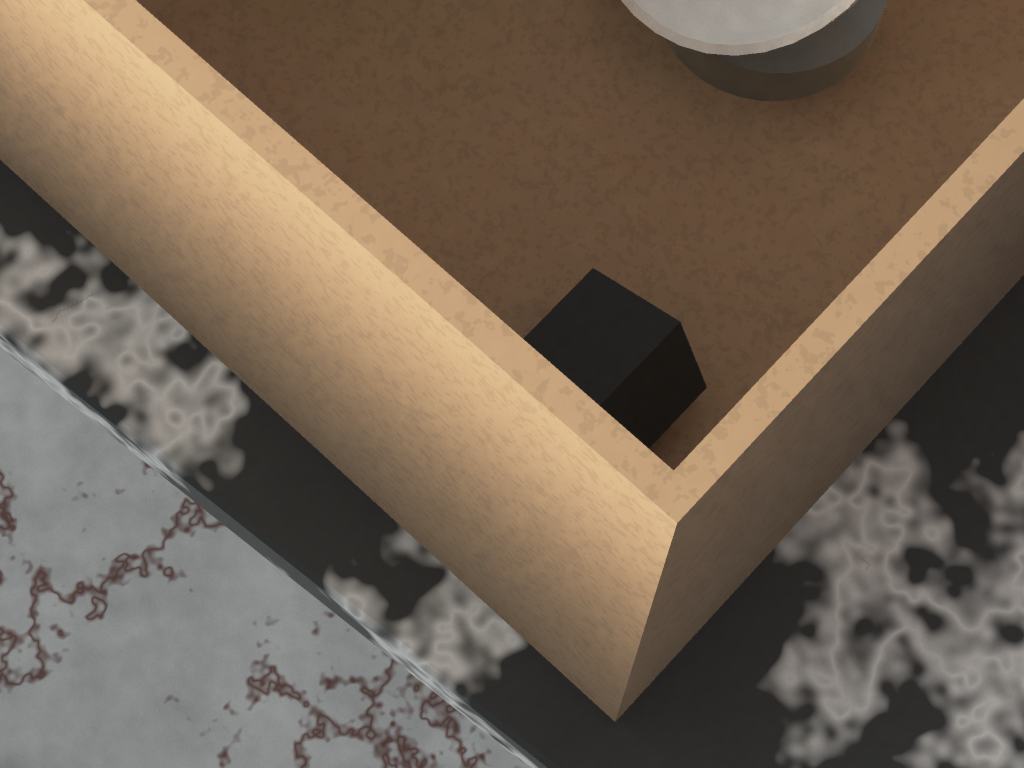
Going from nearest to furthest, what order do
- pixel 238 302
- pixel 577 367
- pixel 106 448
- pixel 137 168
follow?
pixel 137 168
pixel 238 302
pixel 577 367
pixel 106 448

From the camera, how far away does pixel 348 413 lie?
0.55m

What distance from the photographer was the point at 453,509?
1.770 feet

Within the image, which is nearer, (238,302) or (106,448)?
(238,302)

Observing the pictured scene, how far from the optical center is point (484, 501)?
504 mm

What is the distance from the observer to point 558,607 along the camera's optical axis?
535 millimetres

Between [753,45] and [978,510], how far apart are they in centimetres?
15.0

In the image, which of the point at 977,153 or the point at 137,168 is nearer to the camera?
the point at 977,153

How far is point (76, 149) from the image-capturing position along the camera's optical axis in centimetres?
54.9

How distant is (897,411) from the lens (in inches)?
24.60

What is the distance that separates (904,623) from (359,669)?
0.72m

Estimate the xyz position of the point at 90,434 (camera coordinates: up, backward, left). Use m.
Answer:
(-0.032, -1.343, 0.266)

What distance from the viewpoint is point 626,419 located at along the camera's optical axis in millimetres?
592

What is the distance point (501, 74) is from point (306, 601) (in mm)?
700

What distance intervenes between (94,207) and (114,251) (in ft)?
0.11

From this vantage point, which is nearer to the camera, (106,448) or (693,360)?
(693,360)

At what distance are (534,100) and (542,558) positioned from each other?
200 mm

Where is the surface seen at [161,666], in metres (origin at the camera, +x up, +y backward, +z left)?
(-0.172, -1.297, 0.214)

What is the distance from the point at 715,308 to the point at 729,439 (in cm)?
24.3

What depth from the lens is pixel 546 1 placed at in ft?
2.19

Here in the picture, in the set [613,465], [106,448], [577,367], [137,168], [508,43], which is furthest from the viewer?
[106,448]

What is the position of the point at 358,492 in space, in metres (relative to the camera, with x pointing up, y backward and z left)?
(-0.032, -0.621, 0.045)

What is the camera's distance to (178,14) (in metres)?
0.67
